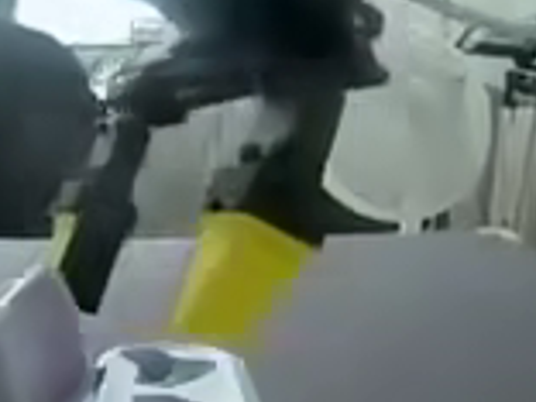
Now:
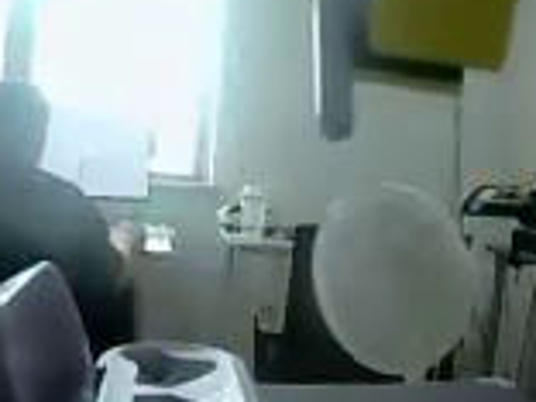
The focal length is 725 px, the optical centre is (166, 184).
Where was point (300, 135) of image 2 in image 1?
out of view
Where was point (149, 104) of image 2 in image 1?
out of view
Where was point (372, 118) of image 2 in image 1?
out of view
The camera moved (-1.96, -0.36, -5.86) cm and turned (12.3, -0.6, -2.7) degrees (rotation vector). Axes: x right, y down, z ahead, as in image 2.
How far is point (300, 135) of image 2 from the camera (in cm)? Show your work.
In image 1: out of view, so can't triangulate
Estimated depth ≈ 296.6 cm
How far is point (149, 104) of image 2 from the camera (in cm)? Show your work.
In image 1: out of view, so can't triangulate
Estimated depth ≈ 297.1 cm
